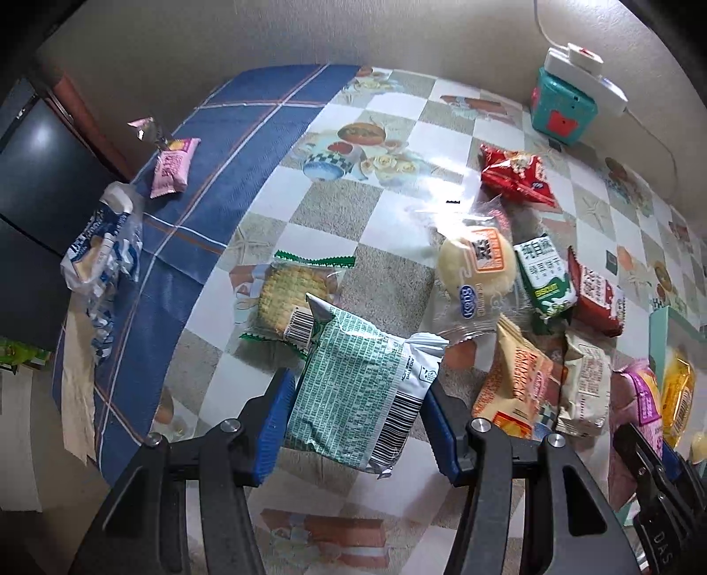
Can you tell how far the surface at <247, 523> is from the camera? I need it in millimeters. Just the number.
42
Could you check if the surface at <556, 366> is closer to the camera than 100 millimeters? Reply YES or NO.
NO.
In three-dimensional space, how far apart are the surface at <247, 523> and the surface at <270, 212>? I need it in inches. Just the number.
9.3
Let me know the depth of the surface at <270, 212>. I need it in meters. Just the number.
0.232
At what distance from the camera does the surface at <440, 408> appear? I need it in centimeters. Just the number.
8.4
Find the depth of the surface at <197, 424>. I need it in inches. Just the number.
7.1
